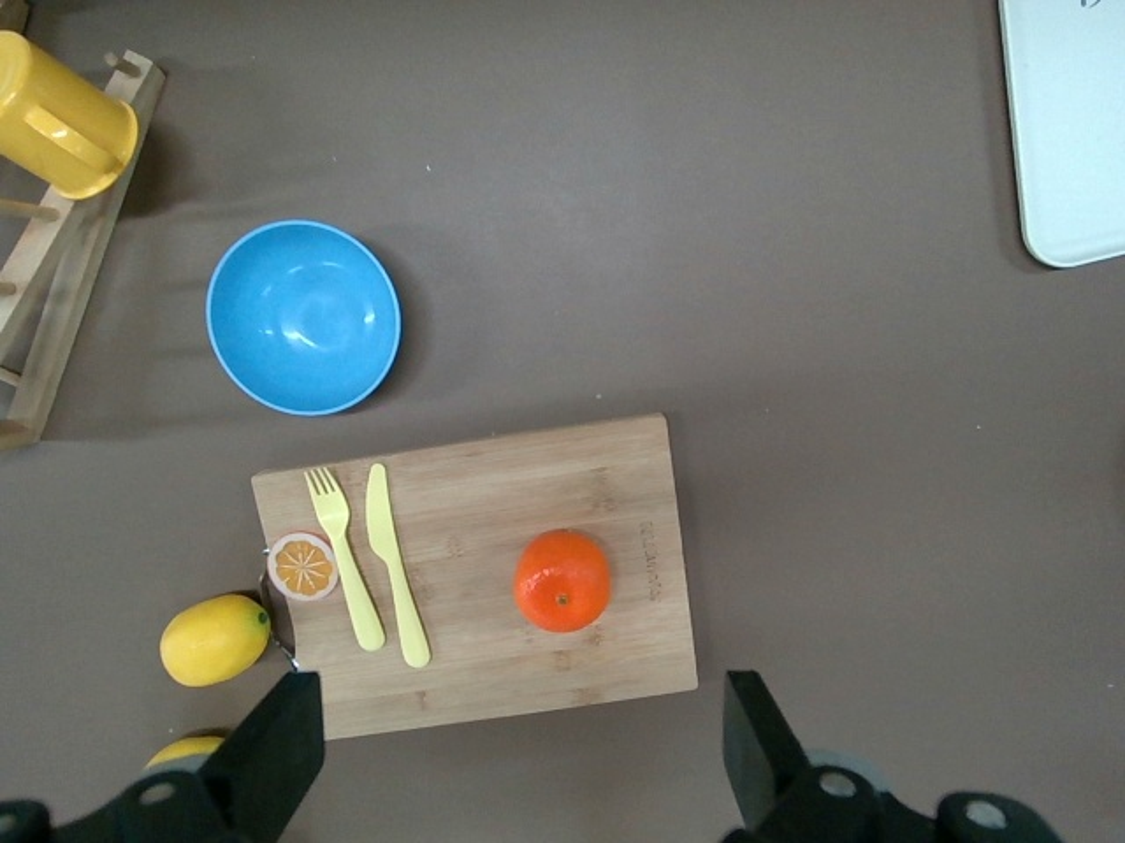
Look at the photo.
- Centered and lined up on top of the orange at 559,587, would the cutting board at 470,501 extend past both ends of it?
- yes
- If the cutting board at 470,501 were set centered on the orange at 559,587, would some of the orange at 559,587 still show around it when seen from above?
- no
